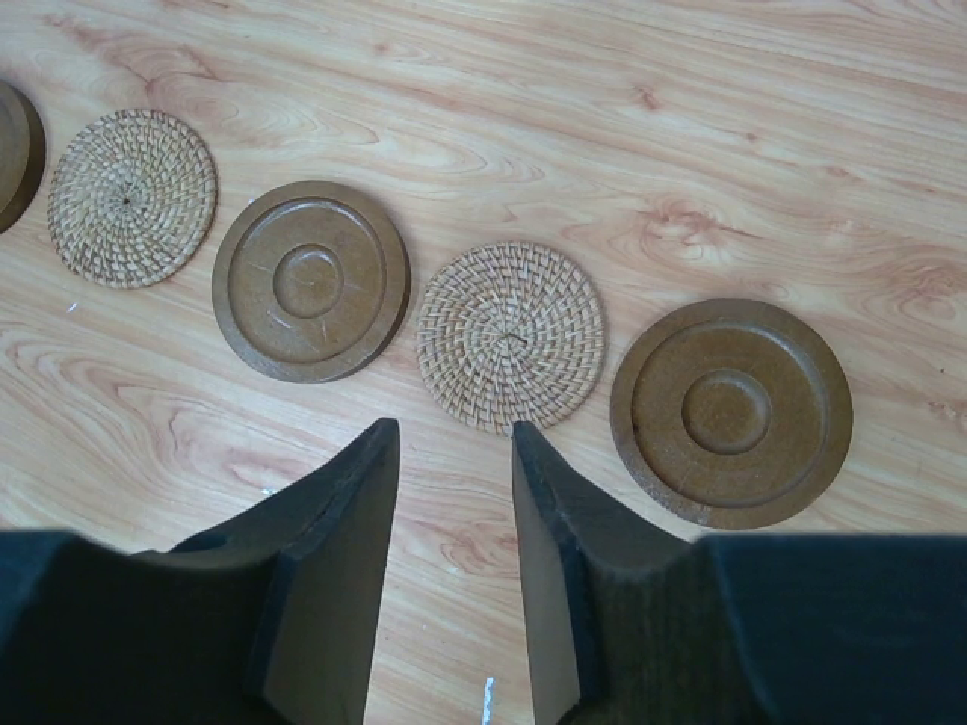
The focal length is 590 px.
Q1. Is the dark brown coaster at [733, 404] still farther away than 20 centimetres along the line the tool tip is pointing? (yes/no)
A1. No.

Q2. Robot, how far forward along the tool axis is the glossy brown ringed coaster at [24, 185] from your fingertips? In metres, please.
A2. ~0.222 metres.

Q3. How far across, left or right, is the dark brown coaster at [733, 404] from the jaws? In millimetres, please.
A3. 128 millimetres to the right.

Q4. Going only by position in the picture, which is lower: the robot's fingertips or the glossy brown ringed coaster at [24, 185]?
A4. The robot's fingertips.

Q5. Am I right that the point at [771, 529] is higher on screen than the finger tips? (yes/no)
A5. No.

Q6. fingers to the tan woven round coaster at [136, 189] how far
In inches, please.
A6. ~11.6 inches.

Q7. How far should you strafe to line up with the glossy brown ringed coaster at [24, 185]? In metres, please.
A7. 0.264 metres to the left.

